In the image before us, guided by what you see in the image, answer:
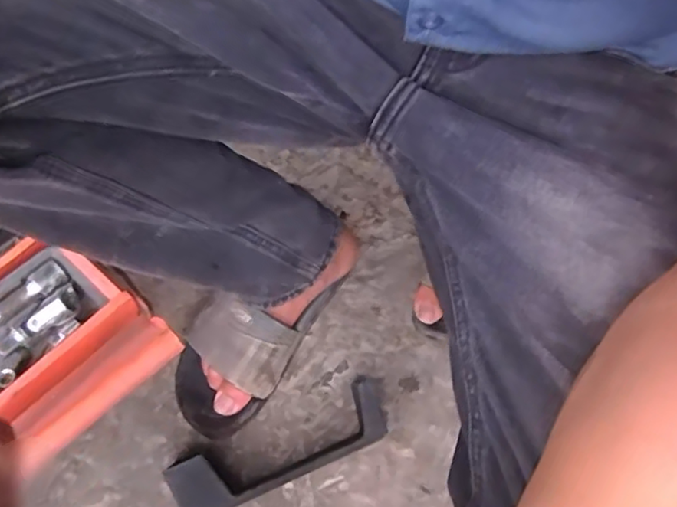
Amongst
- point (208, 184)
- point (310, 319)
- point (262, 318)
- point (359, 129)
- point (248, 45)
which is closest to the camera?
point (248, 45)

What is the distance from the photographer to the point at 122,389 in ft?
1.407

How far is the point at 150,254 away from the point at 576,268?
0.316m

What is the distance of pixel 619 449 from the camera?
0.867 ft

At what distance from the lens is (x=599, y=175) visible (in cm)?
36.7

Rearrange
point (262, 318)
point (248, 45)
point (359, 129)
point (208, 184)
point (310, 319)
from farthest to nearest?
1. point (310, 319)
2. point (262, 318)
3. point (208, 184)
4. point (359, 129)
5. point (248, 45)

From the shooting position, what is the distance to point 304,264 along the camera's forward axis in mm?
585

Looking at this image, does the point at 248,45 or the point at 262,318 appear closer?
the point at 248,45

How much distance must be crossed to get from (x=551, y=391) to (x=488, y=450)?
0.165ft

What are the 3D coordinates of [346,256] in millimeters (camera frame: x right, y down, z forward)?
(9, 2, 667)

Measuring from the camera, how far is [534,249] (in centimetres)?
35.5

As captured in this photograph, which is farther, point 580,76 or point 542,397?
point 580,76

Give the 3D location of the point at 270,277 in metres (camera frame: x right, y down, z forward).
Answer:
(-0.062, 0.022, 0.564)

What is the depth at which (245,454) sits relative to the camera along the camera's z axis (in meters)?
0.609

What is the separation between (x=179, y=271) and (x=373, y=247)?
10.97 inches

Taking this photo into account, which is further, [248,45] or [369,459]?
[369,459]

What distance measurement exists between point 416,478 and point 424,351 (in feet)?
0.419

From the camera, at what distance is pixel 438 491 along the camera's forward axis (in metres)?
0.586

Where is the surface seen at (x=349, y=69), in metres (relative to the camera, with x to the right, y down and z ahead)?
(0.007, -0.114, 0.376)

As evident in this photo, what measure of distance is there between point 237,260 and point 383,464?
24.2 centimetres

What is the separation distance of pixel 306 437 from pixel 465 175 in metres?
0.350

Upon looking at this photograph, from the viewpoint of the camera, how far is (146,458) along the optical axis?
60.5 centimetres

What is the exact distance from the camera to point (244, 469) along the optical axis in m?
0.600
